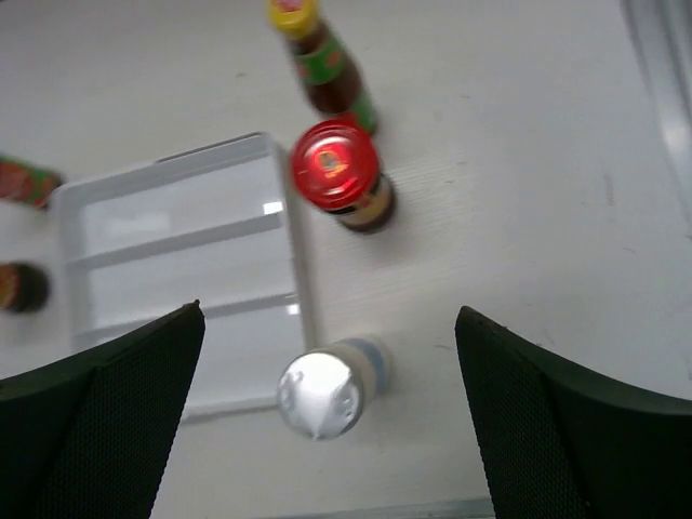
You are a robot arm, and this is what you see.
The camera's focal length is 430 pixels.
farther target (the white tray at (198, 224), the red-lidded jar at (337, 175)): The white tray.
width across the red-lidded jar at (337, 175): 5.9 centimetres.
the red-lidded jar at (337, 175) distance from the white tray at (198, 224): 23.3 centimetres.
